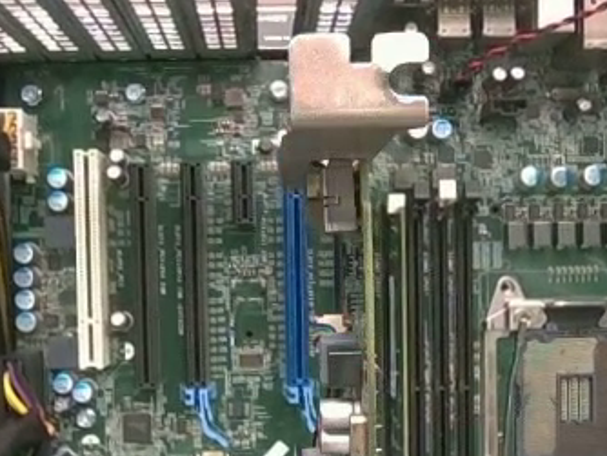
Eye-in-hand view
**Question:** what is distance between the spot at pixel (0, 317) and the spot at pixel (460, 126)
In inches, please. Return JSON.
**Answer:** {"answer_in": 7.9}

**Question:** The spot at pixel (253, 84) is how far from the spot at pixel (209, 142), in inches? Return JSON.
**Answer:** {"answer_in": 1.2}

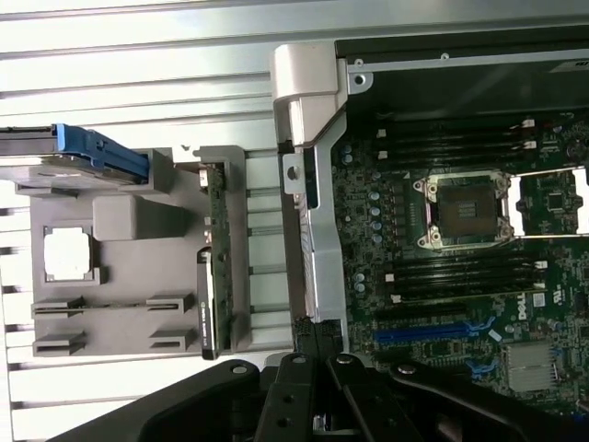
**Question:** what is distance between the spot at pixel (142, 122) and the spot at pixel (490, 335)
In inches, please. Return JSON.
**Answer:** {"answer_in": 16.3}

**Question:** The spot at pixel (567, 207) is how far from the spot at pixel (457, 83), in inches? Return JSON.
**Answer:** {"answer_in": 8.3}

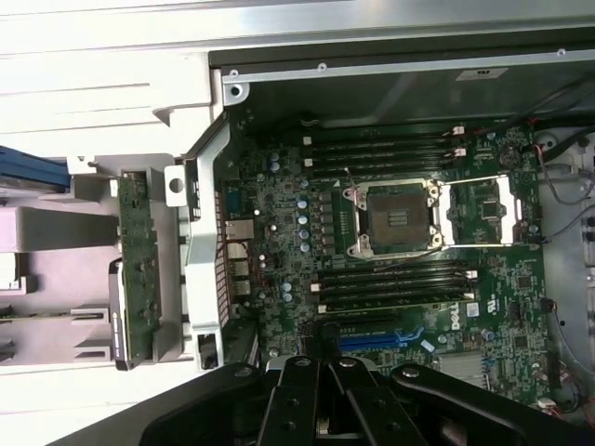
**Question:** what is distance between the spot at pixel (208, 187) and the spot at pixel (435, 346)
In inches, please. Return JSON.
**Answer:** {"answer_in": 10.7}

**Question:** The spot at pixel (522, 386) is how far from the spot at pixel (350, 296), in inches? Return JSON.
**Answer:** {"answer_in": 7.7}

